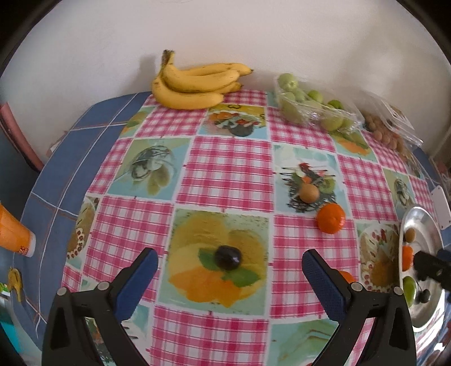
Q1. When swapping the loose mandarin at <331, 222> and the dark plum, which object travels toward the right of the frame: the loose mandarin at <331, 222> or the dark plum?
a. the loose mandarin b. the dark plum
A1. b.

Q2. Were this image turned on its side counterclockwise, would the dark plum be shown below or above the brown kiwi-like fruit at <309, 192>?
a. below b. above
A2. a.

Q3. Sliding a ruler held flat across the picture from its top edge downward, which of the brown kiwi-like fruit at <309, 192> or the dark plum does the ruler reach first?
a. the dark plum b. the brown kiwi-like fruit
A3. b.

